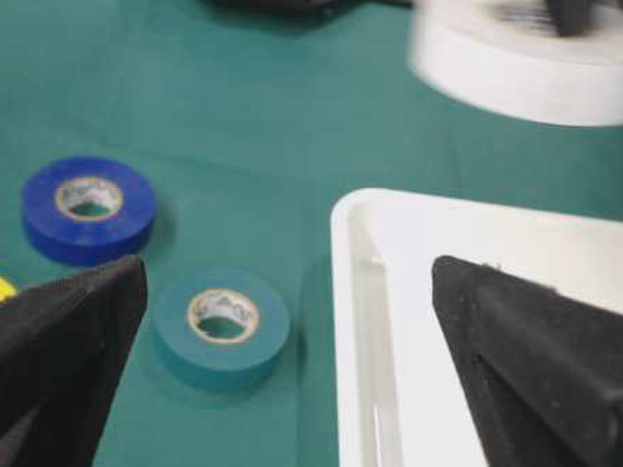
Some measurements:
Along the viewing direction, how far away is the spot at (254, 98)? Roughly is fine.
62 cm
Checking: how far is the spot at (116, 122) from the spot at (415, 440)? Roughly is fine.
28 cm
What's the depth to the case seen at (444, 453)? Roughly is fine.
45 cm
Checking: how far is the spot at (521, 433) from my camera right now? Roughly is fine.
13 cm
When you look at this photo, can you tell me which of the two, the spot at (543, 395) or the spot at (415, 440), is positioned farther away from the camera that took it?
the spot at (415, 440)
Please tell me whether the spot at (278, 359) or the spot at (171, 33) is farther from the camera.
the spot at (171, 33)
